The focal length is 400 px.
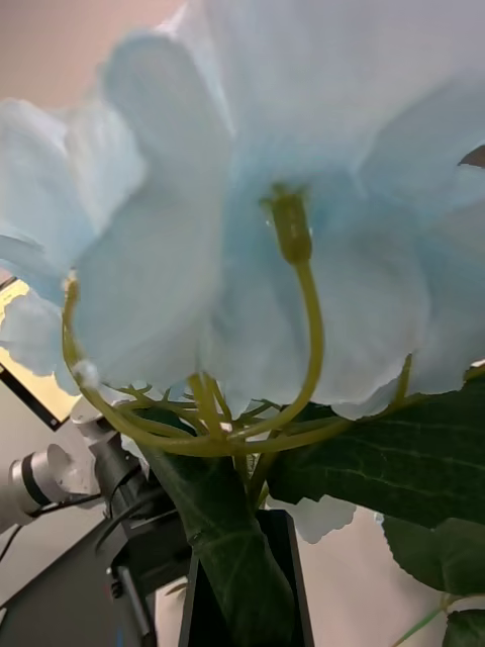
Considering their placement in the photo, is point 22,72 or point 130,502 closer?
point 130,502

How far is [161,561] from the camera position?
32.0 centimetres

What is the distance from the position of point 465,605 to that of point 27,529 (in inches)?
111.68

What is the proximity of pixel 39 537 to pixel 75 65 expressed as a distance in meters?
2.729

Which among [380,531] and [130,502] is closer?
[130,502]

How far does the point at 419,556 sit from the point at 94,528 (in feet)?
9.031

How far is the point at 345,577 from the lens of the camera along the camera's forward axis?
0.418 m

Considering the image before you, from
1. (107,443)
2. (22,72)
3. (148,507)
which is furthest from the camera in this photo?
(22,72)

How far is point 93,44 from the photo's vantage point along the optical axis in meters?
1.895

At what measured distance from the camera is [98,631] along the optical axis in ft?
5.791

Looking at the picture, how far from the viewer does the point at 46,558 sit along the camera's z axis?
256.1 cm

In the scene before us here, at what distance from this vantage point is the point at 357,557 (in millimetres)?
426

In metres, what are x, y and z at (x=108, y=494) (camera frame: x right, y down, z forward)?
(-0.121, 0.160, 0.372)

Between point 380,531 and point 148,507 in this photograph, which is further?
point 380,531

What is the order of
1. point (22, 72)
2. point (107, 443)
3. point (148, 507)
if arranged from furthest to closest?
1. point (22, 72)
2. point (107, 443)
3. point (148, 507)

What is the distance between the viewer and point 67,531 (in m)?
2.546

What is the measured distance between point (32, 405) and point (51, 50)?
5.494 ft

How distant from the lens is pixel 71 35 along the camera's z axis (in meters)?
1.871

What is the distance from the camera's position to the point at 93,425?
43.6 centimetres

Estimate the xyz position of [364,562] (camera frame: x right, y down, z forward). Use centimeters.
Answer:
(13.4, 25.2, 41.6)

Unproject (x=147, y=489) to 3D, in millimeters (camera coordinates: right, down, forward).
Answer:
(-77, 140, 336)

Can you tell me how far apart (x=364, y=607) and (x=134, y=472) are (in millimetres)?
258

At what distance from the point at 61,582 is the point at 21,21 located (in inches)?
117.39
